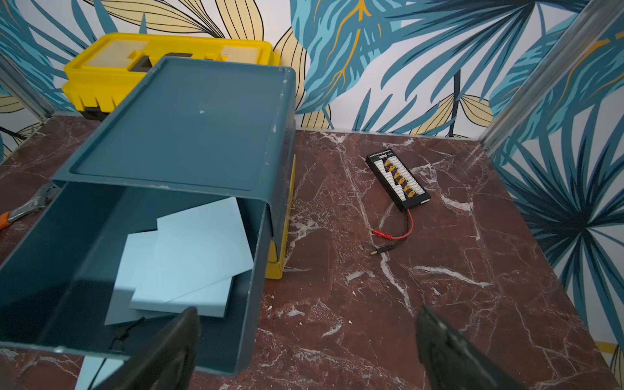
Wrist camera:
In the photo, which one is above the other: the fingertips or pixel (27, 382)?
The fingertips

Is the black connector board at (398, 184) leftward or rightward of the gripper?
Right

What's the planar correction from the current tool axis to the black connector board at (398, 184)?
Right: 7.6 inches, down: 4.2 inches

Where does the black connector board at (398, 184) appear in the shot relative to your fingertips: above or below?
Above

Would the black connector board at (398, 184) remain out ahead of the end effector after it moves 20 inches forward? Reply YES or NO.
NO

